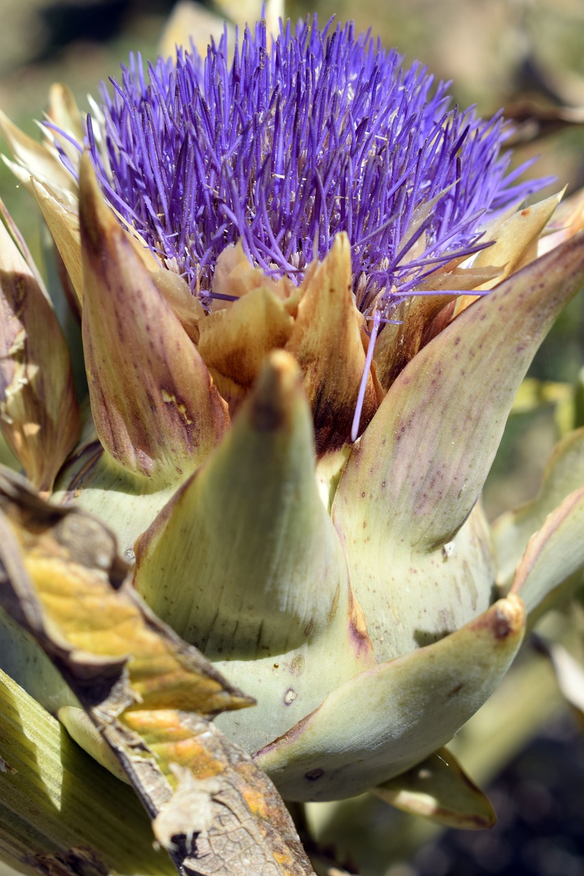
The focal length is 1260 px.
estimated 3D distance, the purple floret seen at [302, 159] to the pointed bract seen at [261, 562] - 2.7 inches.
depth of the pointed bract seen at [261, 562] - 6.8 inches.
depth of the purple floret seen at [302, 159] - 7.9 inches.
